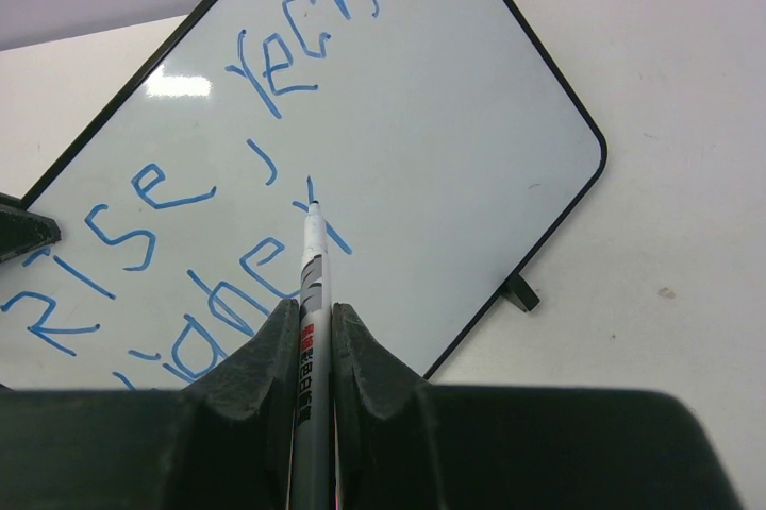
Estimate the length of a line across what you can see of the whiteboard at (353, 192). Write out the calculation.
True span ≈ 41.2 cm
Endpoints: (27, 195), (586, 191)
Apparent span = √((586 − 27)² + (195 − 191)²) = 559 px
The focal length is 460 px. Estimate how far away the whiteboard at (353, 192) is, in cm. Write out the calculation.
Depth = focal length × true span / apparent span = 460 × 41.2 / 559 = 33.9 cm
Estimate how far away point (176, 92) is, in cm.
26.4
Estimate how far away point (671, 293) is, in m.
0.351
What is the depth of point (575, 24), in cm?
44.8
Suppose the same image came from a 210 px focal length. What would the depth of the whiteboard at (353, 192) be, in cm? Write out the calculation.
Depth = focal length × true span / apparent span = 210 × 41.2 / 559 = 15.5 cm
